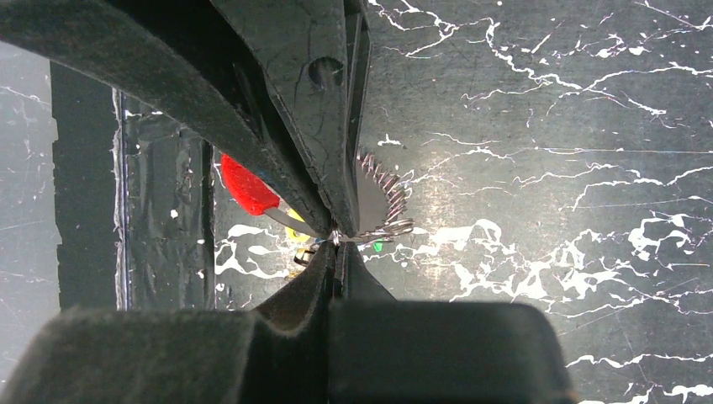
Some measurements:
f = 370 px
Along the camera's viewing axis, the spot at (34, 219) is 28 cm out.
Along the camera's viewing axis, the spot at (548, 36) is 26 cm out.
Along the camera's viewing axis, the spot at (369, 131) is 27 cm out.
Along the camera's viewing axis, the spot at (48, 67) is 28 cm out.
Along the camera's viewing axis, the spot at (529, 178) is 26 cm out.
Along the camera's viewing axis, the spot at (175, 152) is 28 cm out.
